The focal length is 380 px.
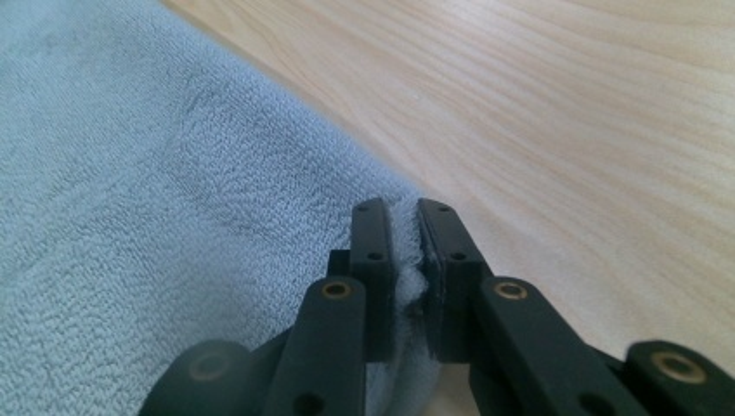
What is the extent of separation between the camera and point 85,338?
0.10m

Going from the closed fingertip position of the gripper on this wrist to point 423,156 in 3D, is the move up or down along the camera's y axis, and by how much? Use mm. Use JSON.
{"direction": "up", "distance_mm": 26}

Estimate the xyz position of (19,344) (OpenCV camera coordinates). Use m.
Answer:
(-0.091, 0.036, 0.099)

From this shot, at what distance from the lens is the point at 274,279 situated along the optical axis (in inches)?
3.83

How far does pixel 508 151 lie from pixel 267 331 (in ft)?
0.31

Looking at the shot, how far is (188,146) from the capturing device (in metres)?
0.14

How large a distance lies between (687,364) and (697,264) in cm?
6.4

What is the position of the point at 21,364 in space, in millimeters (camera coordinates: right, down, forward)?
(-88, 40, 96)

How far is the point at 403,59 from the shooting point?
0.502ft

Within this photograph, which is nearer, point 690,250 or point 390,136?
point 690,250

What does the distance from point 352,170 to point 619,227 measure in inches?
3.12

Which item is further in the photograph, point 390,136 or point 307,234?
point 390,136

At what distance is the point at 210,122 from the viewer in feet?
0.45

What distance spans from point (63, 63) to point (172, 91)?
71mm

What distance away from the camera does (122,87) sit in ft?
0.54

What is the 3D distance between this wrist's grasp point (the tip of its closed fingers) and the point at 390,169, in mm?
24

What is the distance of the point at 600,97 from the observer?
128mm

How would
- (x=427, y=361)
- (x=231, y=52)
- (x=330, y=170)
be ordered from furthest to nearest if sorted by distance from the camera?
(x=231, y=52), (x=330, y=170), (x=427, y=361)

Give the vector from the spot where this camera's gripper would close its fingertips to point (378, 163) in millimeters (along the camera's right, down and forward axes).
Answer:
(-5, -22, 6)

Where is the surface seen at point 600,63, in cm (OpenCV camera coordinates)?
(8.4, -5.2, 13.4)

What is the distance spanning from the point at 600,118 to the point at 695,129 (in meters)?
0.03

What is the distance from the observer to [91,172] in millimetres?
138

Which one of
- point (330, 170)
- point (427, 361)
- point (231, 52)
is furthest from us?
point (231, 52)

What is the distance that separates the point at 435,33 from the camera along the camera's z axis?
15.6cm

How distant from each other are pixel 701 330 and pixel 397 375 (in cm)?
7.8

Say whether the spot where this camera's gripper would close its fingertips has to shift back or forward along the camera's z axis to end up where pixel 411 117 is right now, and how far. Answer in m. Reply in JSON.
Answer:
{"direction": "forward", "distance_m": 0.027}
